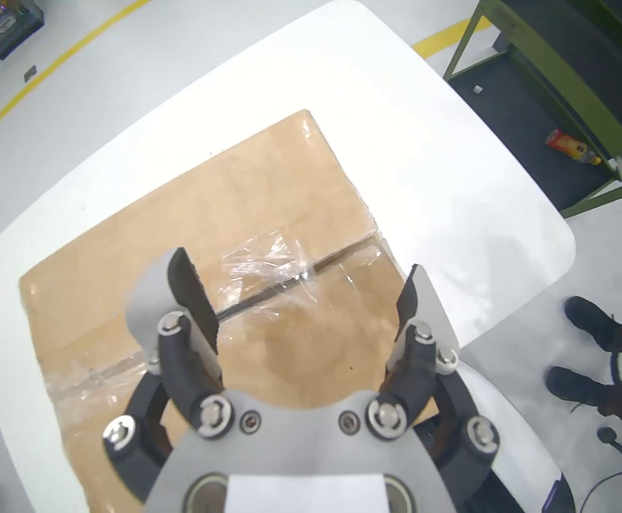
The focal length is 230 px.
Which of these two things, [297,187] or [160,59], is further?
[160,59]

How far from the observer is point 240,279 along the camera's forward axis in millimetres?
164

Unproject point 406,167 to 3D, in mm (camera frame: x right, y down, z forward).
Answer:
(154, -135, 340)

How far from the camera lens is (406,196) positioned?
335 mm

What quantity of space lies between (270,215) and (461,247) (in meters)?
0.284

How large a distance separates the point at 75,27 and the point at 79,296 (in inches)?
97.80

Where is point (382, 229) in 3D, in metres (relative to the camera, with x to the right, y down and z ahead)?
(0.115, -0.043, 0.332)

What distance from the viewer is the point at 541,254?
301mm

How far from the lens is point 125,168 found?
38.9cm

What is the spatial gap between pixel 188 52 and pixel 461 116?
5.089 feet

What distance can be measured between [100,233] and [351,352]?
0.225 metres

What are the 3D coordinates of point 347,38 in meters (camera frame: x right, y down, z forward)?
(0.078, -0.381, 0.380)

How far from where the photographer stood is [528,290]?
11.68 inches

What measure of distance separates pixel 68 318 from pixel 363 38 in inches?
22.08

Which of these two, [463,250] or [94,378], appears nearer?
[94,378]

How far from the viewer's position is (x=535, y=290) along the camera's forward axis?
29.6 cm

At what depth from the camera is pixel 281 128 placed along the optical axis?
0.622ft

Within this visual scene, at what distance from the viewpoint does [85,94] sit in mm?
1247

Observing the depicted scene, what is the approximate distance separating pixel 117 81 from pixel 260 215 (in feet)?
5.855

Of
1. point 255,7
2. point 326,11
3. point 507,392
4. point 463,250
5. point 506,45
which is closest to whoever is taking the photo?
point 463,250

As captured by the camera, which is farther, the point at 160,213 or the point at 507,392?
the point at 507,392

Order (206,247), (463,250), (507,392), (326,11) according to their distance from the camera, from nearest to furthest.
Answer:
(206,247) < (463,250) < (326,11) < (507,392)

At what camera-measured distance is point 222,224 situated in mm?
178
